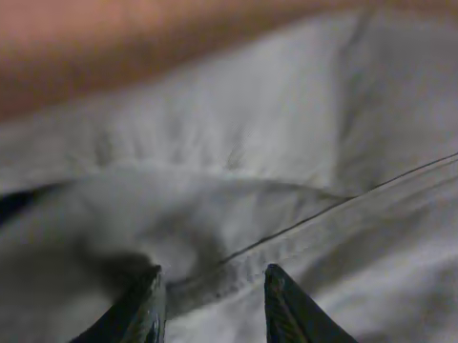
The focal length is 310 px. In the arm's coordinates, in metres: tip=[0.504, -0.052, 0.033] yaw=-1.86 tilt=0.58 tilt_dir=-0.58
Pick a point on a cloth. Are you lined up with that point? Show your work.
Cloth: pixel (294, 143)
Spot straight below the gripper: (197, 258)
Gap right in the picture ≈ 0.046 m
Gap up in the picture ≈ 0.053 m
Picture right, in the arm's axes = (cos(yaw), sin(yaw)) = (cos(-1.86), sin(-1.86)) = (-0.285, -0.958)
Picture up, in the arm's axes = (-sin(yaw), cos(yaw)) = (0.958, -0.285)
Move = gap right · picture right + gap up · picture up = 0.046 · (-0.285, -0.958) + 0.053 · (0.958, -0.285) = (0.038, -0.059) m
Goal = tip + move = (0.504, -0.052) + (0.038, -0.059) = (0.542, -0.111) m
Length of the move = √(0.038² + (-0.059)²) = 0.070 m
Lined up (within 0.02 m)? 0.070 ≥ 0.02, so no
